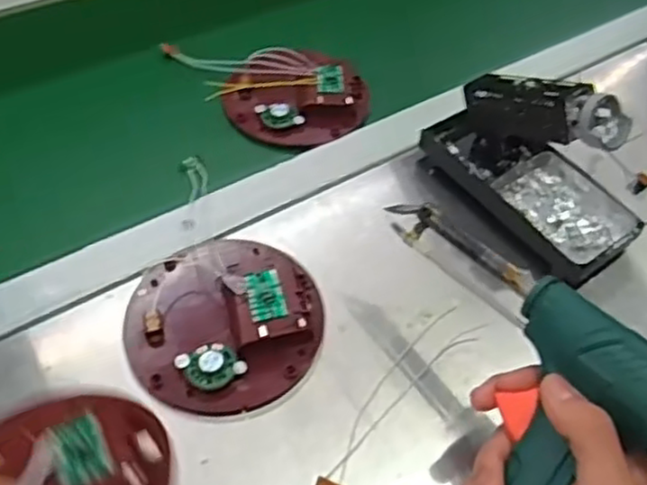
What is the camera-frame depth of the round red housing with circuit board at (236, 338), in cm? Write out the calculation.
Opposite edges: (122, 327), (325, 327)
True size across the line of sight ≈ 12.6 cm
Size in the image = 325 − 122 = 203 px
Focal length ≈ 710 px
Depth = focal length × true size / size in the image = 710 × 12.6 / 203 = 44.1 cm
